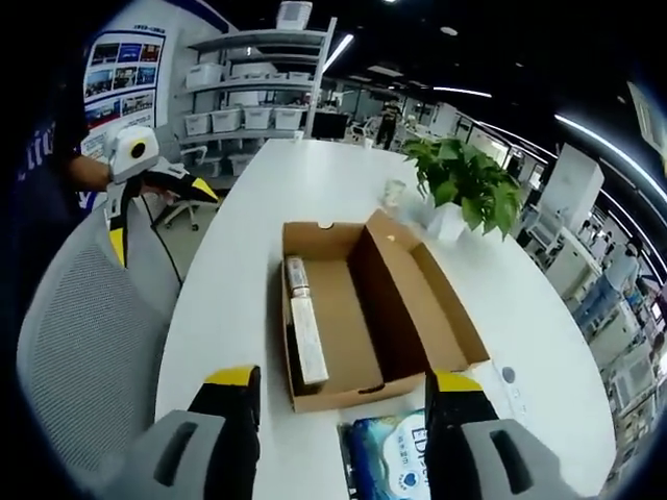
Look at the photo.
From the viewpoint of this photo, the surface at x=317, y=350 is 24 cm away.
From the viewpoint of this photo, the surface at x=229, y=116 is 156 cm away.
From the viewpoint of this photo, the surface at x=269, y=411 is 22 cm away.
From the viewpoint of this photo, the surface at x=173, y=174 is 23 cm away.
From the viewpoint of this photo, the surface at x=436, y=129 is 532 cm away.
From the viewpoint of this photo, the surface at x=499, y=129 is 402 cm away.
